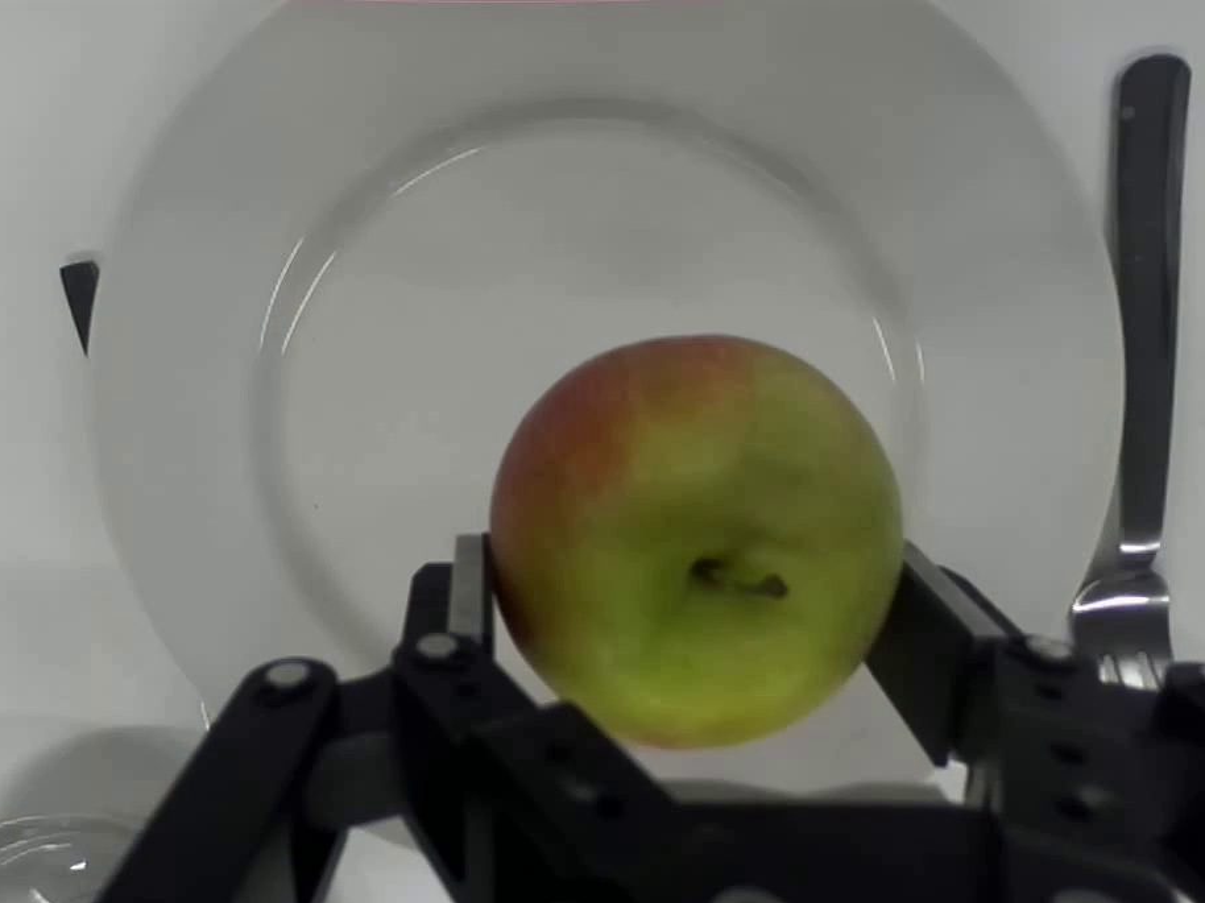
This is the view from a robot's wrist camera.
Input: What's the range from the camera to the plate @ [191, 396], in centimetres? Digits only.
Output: 24.6
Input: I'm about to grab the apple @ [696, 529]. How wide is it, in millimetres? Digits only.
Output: 64
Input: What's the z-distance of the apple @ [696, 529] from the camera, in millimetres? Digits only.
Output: 133
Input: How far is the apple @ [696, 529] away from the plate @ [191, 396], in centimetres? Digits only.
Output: 16.2
